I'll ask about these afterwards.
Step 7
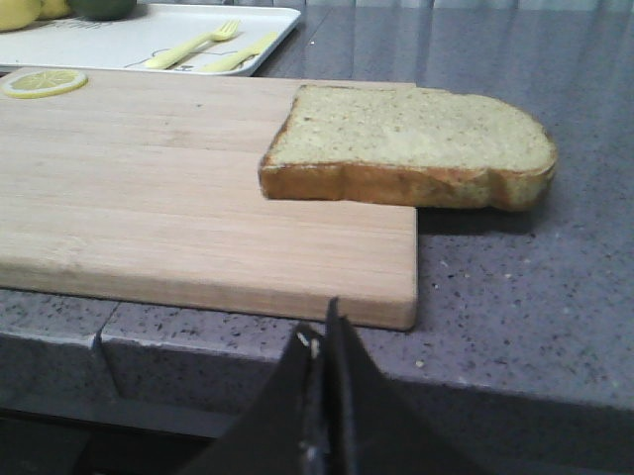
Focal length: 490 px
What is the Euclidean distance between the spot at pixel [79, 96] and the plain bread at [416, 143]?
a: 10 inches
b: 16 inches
a

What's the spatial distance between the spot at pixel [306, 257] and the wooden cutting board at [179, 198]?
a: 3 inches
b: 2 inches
a

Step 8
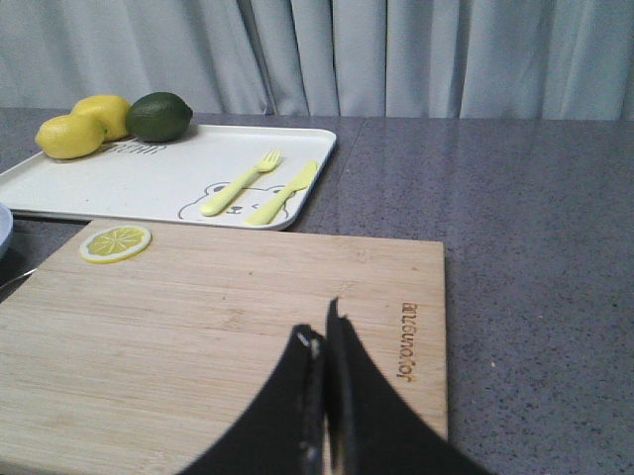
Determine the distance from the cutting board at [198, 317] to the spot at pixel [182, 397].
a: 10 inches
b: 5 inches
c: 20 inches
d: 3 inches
d

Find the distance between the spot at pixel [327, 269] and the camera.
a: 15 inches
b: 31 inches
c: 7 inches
a

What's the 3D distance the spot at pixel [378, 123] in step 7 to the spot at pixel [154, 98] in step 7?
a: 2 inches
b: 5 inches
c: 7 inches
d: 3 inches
c

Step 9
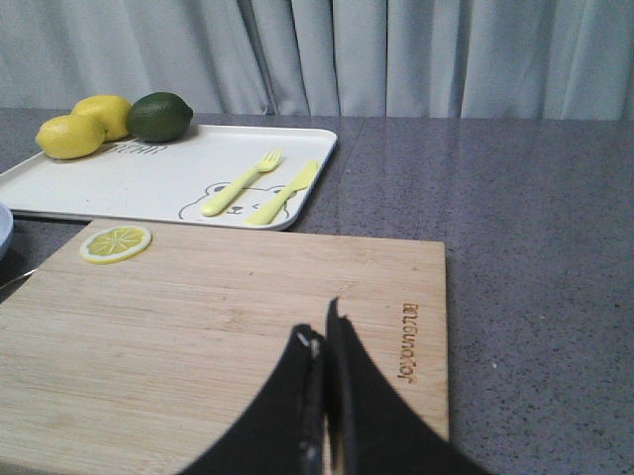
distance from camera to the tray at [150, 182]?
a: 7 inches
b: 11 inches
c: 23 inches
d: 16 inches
c

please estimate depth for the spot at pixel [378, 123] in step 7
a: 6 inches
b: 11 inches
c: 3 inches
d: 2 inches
b

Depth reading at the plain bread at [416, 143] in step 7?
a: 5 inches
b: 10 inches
b

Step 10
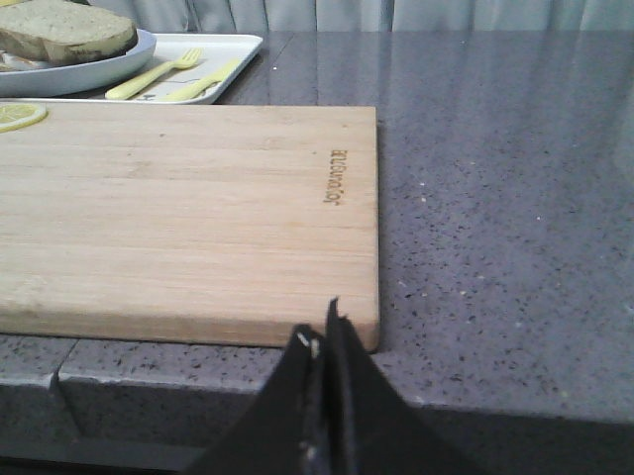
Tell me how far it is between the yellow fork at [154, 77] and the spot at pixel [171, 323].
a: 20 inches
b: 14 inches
b

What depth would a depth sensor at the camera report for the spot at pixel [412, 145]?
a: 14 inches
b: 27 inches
a

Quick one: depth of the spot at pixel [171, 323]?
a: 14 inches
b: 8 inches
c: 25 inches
b

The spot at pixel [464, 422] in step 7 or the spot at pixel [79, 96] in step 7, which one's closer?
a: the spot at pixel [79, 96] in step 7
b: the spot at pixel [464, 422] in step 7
b

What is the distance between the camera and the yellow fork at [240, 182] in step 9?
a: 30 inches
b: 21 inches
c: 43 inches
b

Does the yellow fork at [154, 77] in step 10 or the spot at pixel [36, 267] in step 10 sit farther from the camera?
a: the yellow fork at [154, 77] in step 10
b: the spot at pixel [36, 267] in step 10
a

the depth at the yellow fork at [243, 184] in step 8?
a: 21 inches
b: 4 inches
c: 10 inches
a

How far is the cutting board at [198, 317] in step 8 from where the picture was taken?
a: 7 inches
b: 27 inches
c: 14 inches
c

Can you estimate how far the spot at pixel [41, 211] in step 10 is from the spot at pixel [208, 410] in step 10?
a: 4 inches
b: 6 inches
b

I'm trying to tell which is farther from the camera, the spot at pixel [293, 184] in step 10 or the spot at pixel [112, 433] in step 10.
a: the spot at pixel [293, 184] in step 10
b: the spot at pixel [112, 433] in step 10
a

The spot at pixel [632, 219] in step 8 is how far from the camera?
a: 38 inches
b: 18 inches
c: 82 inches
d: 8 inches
b

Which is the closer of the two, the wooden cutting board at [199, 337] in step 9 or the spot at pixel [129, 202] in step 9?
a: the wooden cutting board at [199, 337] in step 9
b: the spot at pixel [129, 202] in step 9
a

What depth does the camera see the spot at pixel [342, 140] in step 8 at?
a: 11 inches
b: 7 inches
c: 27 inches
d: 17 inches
c

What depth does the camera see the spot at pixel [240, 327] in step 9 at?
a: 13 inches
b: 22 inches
a

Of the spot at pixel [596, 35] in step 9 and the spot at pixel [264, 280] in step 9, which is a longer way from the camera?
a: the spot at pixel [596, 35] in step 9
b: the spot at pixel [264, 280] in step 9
a

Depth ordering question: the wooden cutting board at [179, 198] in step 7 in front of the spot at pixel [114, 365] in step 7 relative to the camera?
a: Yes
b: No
b

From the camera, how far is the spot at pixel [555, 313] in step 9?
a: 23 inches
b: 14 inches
b

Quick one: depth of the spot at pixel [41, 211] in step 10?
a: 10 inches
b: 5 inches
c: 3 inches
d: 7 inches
a

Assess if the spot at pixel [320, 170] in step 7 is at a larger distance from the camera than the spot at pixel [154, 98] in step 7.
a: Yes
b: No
b

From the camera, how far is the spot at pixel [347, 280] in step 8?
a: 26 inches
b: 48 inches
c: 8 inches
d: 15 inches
d

